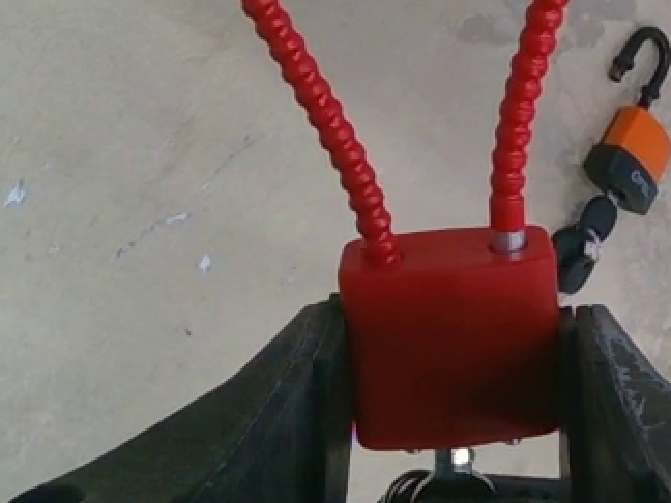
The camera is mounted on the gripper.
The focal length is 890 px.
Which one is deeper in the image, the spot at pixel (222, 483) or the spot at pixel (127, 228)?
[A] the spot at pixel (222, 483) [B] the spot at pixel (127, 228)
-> [B]
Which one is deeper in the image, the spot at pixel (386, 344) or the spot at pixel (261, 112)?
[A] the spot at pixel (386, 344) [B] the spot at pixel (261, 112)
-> [B]
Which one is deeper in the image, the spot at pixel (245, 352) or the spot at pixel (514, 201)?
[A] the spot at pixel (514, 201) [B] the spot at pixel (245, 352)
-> [B]
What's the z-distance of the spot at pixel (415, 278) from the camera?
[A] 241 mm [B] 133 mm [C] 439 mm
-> [B]
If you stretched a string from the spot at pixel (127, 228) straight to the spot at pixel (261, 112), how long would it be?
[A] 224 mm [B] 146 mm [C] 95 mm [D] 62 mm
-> [D]
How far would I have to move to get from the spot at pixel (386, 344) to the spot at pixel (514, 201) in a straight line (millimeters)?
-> 29 mm
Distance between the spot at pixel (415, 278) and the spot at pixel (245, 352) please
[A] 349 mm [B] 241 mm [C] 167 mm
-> [B]
